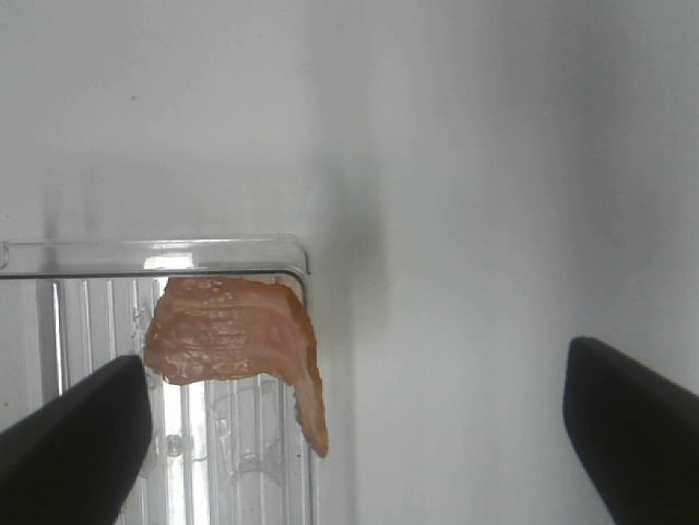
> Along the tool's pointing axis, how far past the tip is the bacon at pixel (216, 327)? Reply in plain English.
That'd be 0.116 metres.
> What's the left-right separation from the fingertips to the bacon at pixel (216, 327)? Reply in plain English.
It's 0.057 metres to the left.
